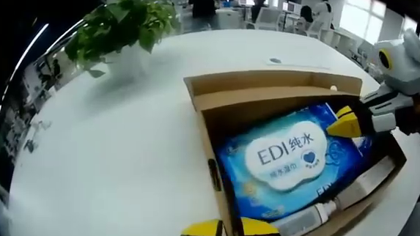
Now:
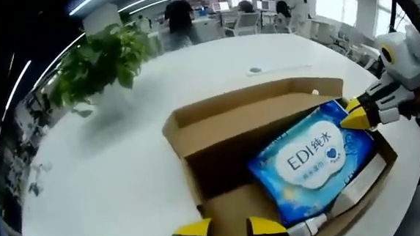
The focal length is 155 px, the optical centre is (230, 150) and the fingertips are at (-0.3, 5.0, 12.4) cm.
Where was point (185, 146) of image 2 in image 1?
[202, 104]
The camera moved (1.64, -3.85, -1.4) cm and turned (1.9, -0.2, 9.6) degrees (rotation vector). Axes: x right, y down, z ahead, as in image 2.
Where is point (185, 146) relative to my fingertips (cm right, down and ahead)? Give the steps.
Match in image 1: (202, 104)
Lens distortion: small
Without the rotation = (202, 104) rotated by (-1.9, 0.2, -9.6) degrees = (196, 115)
Disparity in y = 115 - 146 = -31 px
Pixels from centre = 115 - 150 = -35 px
Depth = (focal length * move down - pixels from centre * move ahead) / disparity = (155 * (-3.85) - (-35) * (-1.4)) / (-31) = (-596.75 - 49) / (-31) = -645.75 / (-31) = 20.8 cm
Right of the camera ≈ -6.3 cm
Down from the camera ≈ -0.5 cm
Offset = (right, down, depth) - fingertips = (-6.3, -0.5, 20.8) - (-0.3, 5.0, 12.4) = (-6.0, -5.5, 8.4) cm
Between the fingers? no
